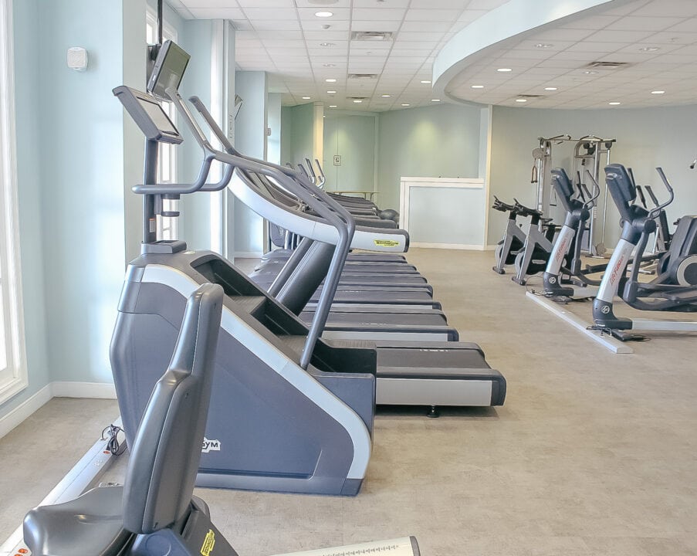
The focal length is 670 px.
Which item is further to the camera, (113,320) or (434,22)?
(434,22)

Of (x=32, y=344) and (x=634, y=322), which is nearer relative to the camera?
(x=32, y=344)

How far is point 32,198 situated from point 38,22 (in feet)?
2.73

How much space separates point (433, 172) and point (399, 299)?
392 inches

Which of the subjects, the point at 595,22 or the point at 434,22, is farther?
the point at 434,22

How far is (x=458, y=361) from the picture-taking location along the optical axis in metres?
3.63

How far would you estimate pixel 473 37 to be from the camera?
23.1 ft

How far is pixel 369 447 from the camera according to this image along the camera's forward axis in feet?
7.83

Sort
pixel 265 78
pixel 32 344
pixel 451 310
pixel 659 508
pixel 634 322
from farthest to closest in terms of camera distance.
pixel 265 78 → pixel 451 310 → pixel 634 322 → pixel 32 344 → pixel 659 508

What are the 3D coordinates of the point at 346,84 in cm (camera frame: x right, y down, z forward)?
(-3, -337, 1170)

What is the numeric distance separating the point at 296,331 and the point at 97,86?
153 cm

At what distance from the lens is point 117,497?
1135mm

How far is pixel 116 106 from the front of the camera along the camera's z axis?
3.20 metres

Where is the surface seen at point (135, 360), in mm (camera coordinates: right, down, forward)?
(-702, 271, 2209)

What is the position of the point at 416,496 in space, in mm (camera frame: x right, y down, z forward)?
(249, 800, 2459)

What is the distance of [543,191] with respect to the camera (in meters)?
12.1

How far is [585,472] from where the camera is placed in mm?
2713

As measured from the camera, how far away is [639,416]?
344 centimetres

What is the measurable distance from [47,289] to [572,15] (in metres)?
4.48

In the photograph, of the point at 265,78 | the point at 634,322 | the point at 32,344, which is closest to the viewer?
the point at 32,344

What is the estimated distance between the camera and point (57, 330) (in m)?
3.36

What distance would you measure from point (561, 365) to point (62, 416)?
3022mm

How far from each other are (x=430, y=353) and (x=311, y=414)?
62.2 inches
